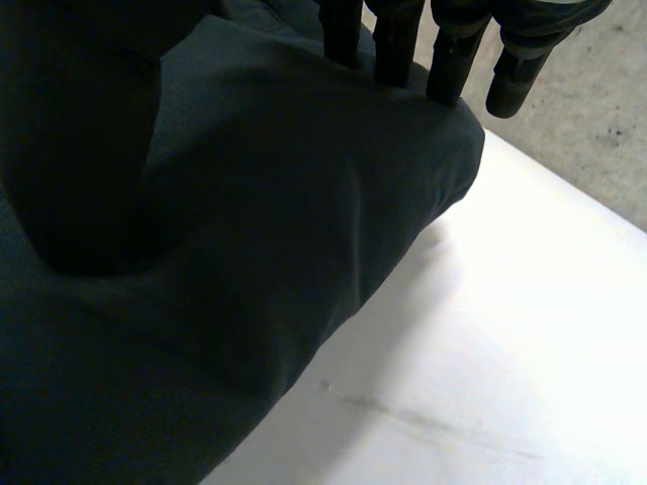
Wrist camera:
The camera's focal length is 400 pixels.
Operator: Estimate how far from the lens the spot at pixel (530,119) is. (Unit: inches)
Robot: 21.1 inches
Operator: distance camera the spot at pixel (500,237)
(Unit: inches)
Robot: 11.1 inches
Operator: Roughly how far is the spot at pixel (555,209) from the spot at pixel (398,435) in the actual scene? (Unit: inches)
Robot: 13.8 inches
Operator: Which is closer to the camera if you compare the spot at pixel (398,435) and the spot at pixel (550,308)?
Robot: the spot at pixel (398,435)
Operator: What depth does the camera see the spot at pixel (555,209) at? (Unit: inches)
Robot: 15.5 inches
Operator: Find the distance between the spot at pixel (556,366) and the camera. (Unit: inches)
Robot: 7.6 inches
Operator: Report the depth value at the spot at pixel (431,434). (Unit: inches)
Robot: 5.3 inches
